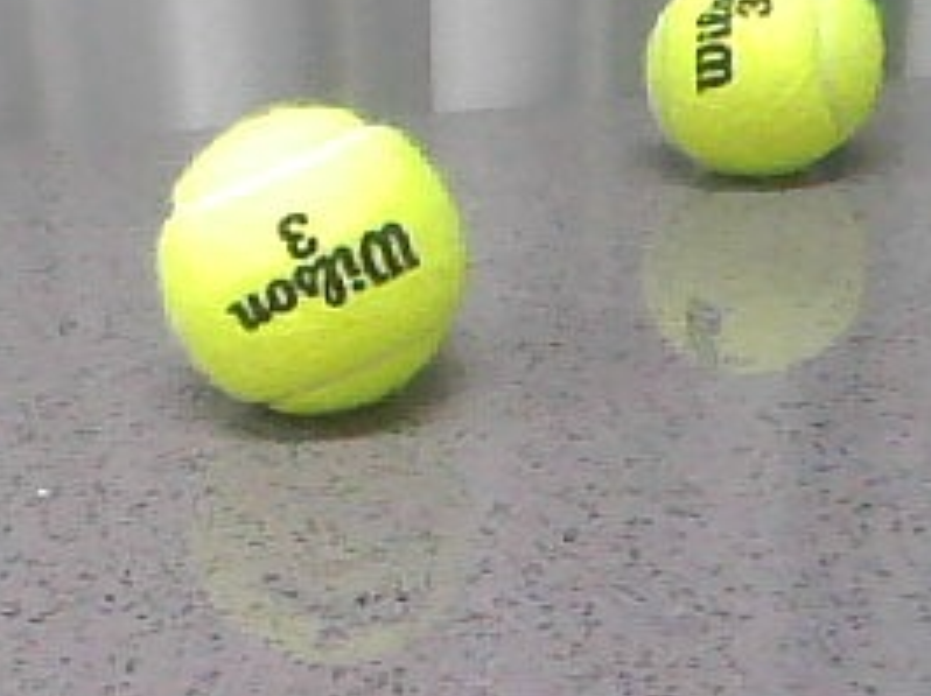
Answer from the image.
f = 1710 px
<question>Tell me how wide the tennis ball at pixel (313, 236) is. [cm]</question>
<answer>6.6</answer>
